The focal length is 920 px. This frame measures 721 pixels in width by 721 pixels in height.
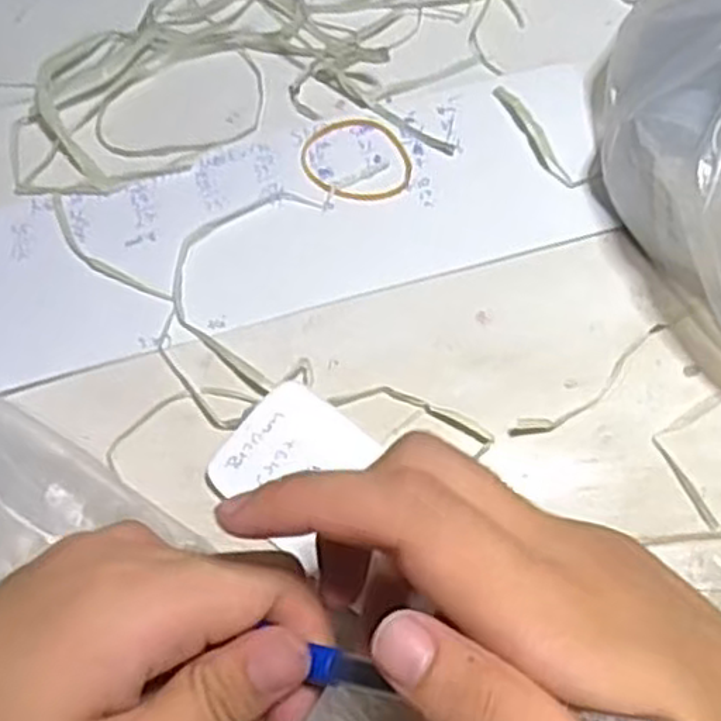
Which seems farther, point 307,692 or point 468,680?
point 307,692

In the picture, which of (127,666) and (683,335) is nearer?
(127,666)

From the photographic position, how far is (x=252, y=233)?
15.32 inches

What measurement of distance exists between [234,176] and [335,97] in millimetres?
61

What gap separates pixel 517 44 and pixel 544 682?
32.3 centimetres

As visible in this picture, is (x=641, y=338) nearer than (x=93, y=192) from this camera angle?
Yes

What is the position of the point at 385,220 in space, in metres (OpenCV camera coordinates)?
(0.011, -0.059, 0.393)

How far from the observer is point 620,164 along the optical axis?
36.3cm

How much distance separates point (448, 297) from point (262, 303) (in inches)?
2.95

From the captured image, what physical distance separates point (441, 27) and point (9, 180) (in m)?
0.21

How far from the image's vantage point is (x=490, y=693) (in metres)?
0.19

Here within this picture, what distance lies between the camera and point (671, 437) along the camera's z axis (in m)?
0.34

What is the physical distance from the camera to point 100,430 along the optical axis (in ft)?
1.16

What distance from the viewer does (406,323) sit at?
369mm

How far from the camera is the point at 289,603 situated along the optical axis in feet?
0.80

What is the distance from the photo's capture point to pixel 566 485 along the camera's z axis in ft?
1.11

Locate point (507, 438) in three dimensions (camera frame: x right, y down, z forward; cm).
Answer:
(5.6, 2.9, 34.4)

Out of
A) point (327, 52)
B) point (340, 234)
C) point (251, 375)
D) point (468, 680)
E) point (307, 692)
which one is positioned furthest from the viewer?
point (327, 52)

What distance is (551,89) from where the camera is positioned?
0.42 metres

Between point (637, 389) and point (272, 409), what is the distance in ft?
0.46

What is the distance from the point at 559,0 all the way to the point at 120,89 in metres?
0.21

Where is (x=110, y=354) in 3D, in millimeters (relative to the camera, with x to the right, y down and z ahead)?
(-96, -2, 362)

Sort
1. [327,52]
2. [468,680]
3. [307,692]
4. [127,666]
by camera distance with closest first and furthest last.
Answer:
[468,680] → [127,666] → [307,692] → [327,52]
